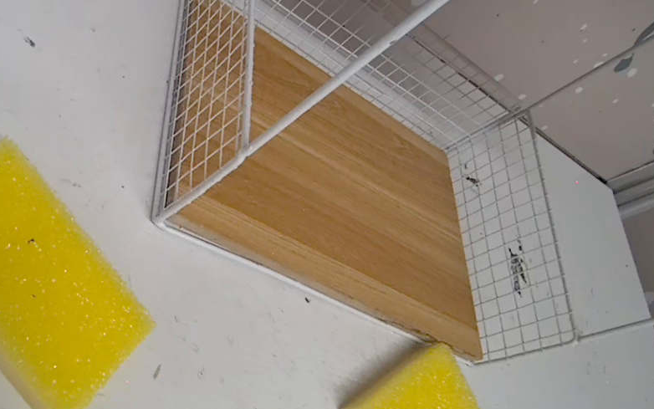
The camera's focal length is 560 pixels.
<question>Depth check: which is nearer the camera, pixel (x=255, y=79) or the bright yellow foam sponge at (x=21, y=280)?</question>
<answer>the bright yellow foam sponge at (x=21, y=280)</answer>
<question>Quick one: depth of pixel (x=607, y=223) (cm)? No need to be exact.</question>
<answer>Depth: 87 cm.</answer>
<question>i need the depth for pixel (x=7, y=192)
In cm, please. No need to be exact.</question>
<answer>It's about 23 cm away.</answer>
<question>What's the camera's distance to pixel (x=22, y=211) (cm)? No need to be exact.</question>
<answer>Estimated at 24 cm.</answer>
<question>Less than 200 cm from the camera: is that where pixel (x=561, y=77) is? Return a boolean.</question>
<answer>true</answer>
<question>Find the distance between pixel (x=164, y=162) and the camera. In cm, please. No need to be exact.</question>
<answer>Depth: 35 cm.</answer>
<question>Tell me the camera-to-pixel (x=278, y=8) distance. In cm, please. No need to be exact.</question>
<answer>Roughly 51 cm from the viewpoint.</answer>
